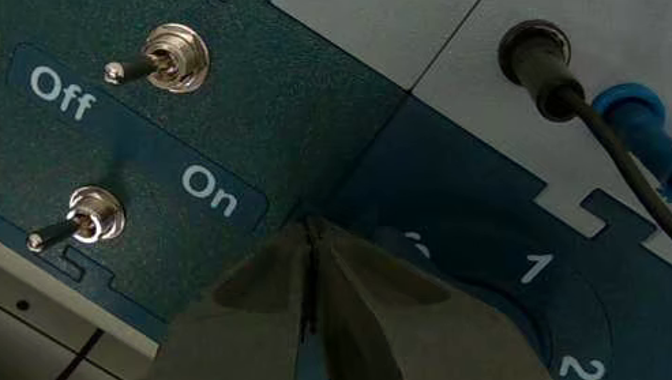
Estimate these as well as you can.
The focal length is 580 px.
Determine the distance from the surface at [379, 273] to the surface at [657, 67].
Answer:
7.0 cm
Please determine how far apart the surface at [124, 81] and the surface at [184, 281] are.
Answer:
6.9 cm
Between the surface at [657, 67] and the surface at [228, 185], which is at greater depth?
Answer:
the surface at [228, 185]
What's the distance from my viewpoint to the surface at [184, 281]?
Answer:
16.4 cm
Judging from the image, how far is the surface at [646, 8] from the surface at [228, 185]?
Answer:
9.9 cm
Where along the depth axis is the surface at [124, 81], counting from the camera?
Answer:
11.4 cm
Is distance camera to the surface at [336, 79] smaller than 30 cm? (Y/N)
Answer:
Y
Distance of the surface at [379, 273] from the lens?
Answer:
10.5 cm
